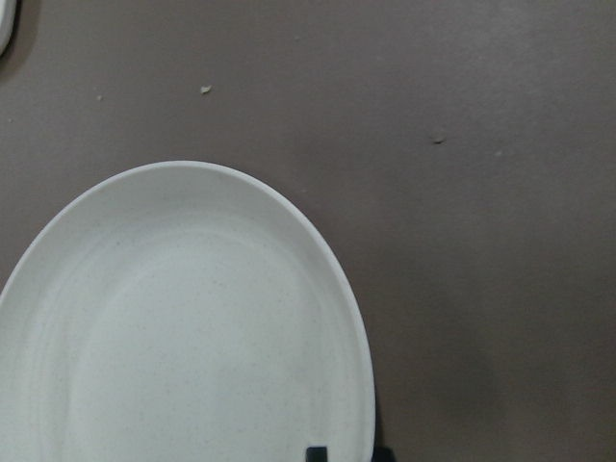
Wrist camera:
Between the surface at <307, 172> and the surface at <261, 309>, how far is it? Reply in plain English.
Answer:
The 3D distance between the surface at <261, 309> and the surface at <307, 172> comes to 6.6 centimetres.
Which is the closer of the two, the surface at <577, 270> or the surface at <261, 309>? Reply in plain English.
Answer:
Depth-wise, of the surface at <577, 270> and the surface at <261, 309>, the nearer is the surface at <577, 270>.
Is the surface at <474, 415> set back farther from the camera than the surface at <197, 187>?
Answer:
No
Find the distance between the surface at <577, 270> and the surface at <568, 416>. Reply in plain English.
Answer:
Straight-line distance, the surface at <577, 270> to the surface at <568, 416>: 5.0 centimetres.
